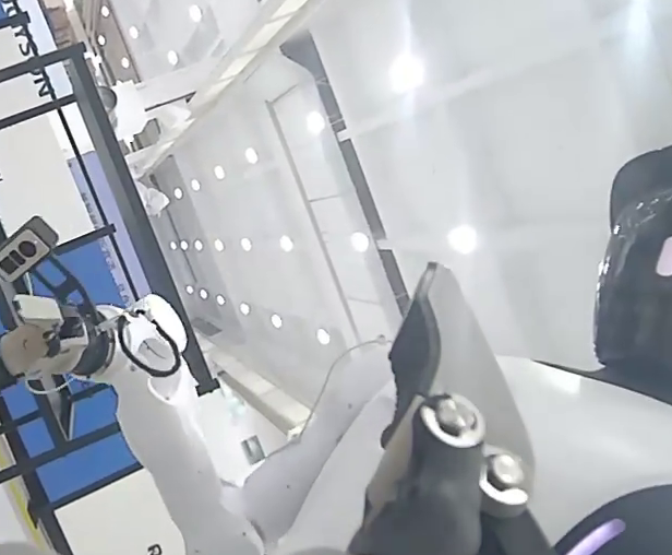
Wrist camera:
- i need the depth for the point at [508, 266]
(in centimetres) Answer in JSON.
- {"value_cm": 603.2}
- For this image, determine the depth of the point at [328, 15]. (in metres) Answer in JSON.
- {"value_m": 5.801}
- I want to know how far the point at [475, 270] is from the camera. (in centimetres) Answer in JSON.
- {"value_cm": 606.2}
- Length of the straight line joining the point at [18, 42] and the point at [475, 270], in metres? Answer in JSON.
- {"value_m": 4.874}
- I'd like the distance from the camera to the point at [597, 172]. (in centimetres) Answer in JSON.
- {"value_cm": 544.9}
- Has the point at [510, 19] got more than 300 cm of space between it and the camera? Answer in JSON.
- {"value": true}
